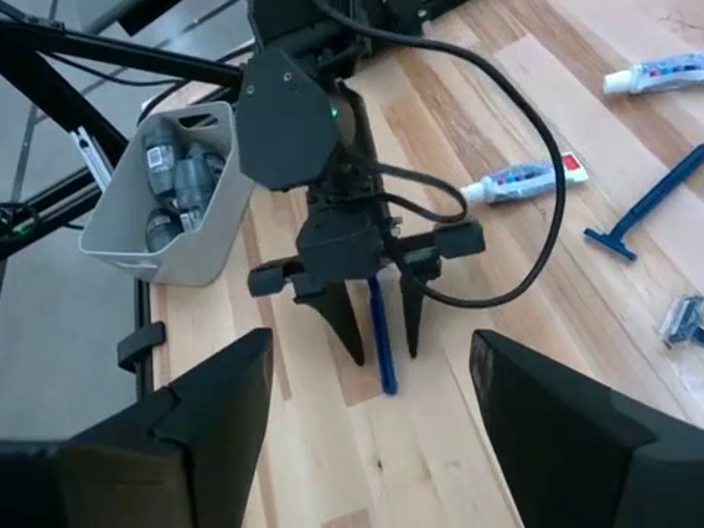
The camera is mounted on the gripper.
**In the camera image, which side of the white lid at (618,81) is the hand on: right or left?**
left

**Considering only up and down in the image, which one takes the gripper away from the white lid?**
down

**To back off from the blue handle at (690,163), should the gripper slide right or left?**
left

**To reach the white lid in this image, which way should the blue handle go vertically?**
up

